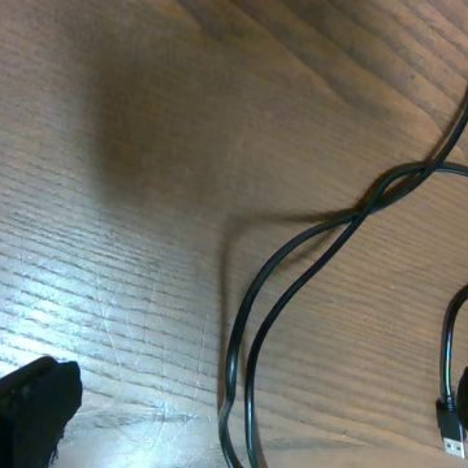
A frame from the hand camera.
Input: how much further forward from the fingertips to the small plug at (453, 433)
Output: 11.4cm along the approach axis.
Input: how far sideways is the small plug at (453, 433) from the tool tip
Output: Estimate: 11.6cm right.
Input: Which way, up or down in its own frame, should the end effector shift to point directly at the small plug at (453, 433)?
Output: You'd move down.
